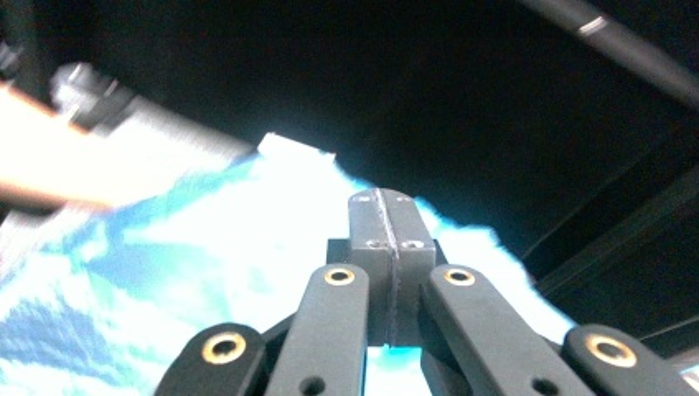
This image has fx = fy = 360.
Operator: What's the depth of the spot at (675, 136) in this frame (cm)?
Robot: 113.5 cm
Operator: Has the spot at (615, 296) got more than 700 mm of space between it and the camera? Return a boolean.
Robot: true
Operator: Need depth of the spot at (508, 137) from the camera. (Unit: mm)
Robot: 1130 mm
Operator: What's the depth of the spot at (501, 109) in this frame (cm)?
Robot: 106.5 cm
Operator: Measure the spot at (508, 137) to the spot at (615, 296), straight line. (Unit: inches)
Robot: 27.9 in
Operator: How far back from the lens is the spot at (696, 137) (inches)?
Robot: 45.0 in
